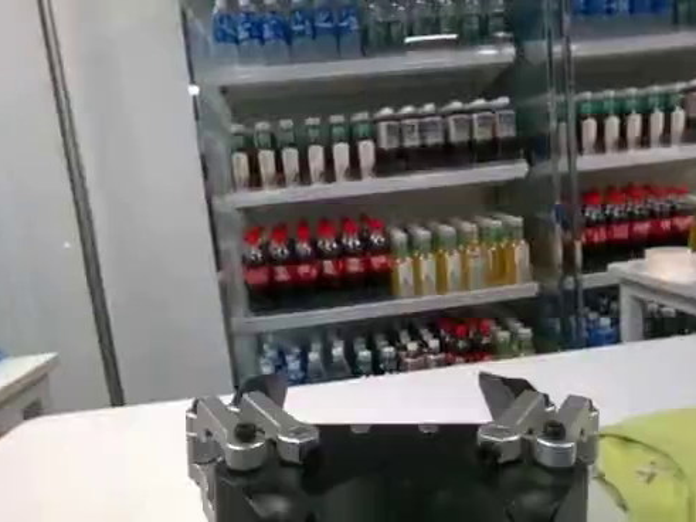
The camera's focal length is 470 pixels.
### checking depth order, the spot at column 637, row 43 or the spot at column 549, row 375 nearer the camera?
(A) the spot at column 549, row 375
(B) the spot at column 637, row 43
(A) the spot at column 549, row 375

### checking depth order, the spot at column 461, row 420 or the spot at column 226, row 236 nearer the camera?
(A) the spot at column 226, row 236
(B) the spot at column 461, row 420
(B) the spot at column 461, row 420

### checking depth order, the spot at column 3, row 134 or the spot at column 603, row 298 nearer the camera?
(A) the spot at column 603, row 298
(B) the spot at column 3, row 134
(A) the spot at column 603, row 298

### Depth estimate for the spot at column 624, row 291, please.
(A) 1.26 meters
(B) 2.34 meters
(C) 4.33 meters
(A) 1.26 meters

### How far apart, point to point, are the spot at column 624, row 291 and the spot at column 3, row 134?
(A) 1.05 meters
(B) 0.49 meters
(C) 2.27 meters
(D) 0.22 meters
(C) 2.27 meters

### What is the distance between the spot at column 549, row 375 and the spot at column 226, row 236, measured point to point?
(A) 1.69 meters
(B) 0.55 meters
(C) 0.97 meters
(C) 0.97 meters

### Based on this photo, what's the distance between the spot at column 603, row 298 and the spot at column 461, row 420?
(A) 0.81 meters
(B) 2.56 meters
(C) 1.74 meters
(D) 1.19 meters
(D) 1.19 meters

